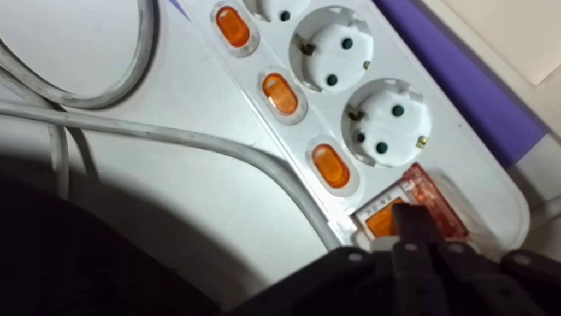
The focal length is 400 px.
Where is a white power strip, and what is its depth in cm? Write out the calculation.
Pixel: (360, 117)
Endpoints: (289, 161), (418, 61)
Apparent size = √((418 − 289)² + (161 − 61)²) = 163 px
Actual size ≈ 7.3 cm
Depth = focal length × actual size / apparent size = 400 × 7.3 / 163 = 17.9 cm
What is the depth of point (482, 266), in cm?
11.8
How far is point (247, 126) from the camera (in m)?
0.23
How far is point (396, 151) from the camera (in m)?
0.19
